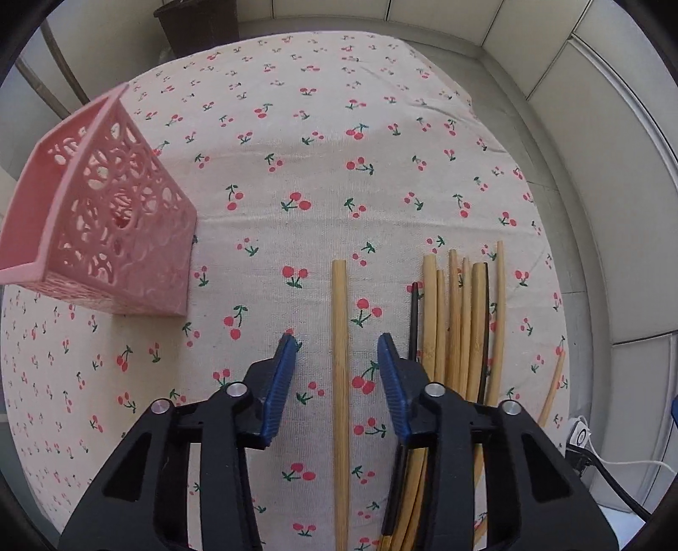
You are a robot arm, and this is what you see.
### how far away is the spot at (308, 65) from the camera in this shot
187 mm.

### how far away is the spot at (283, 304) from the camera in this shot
136 mm.

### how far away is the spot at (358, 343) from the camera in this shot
133 mm.

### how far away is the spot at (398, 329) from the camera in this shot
136 mm.

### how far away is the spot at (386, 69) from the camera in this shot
192 mm.

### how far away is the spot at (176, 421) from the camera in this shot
62 mm.

